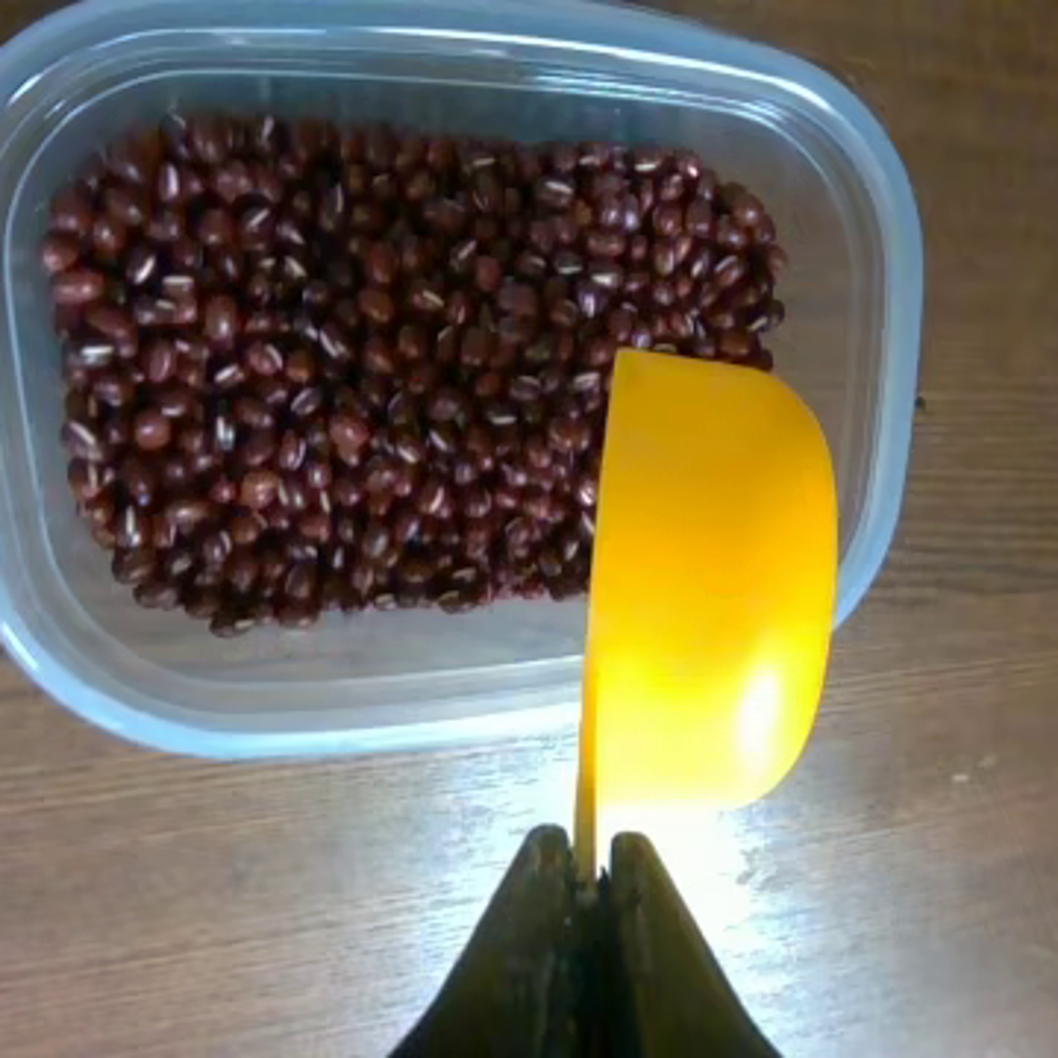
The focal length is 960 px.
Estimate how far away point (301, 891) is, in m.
0.245
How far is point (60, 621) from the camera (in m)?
0.143
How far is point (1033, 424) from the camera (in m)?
0.289
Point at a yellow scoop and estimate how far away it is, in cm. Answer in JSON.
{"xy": [715, 515], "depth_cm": 10.3}
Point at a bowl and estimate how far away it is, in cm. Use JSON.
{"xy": [495, 69], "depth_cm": 15.4}
